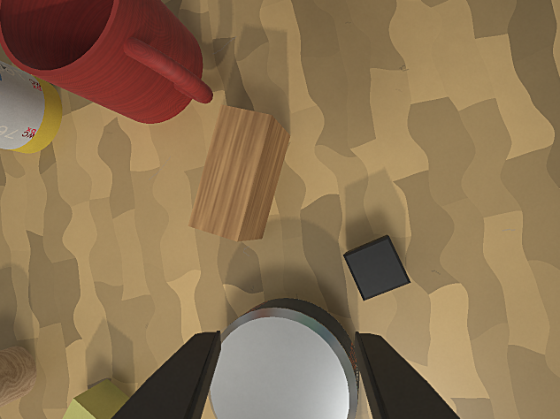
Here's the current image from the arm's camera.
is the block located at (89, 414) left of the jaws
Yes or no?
yes

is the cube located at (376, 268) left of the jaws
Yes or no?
no

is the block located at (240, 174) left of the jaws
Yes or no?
yes

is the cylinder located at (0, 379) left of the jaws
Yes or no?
yes

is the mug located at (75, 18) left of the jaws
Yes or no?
yes

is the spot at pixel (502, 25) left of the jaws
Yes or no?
no

